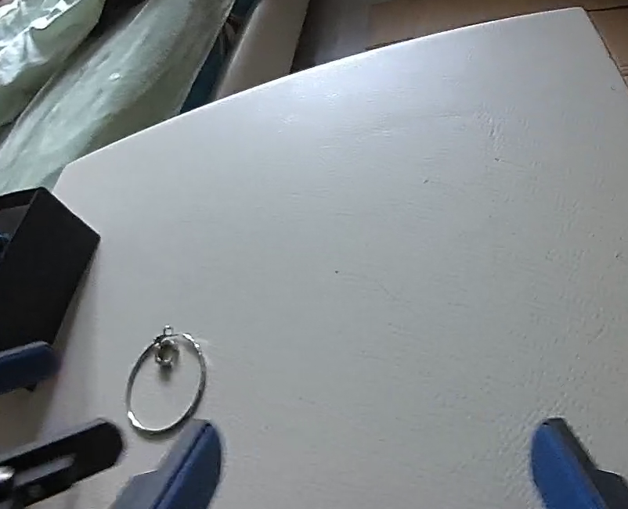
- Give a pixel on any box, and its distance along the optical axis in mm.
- (x=38, y=270), 265 millimeters
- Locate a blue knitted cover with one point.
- I don't see any blue knitted cover in this image.
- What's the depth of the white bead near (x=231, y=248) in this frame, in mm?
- I don't see any white bead in this image.
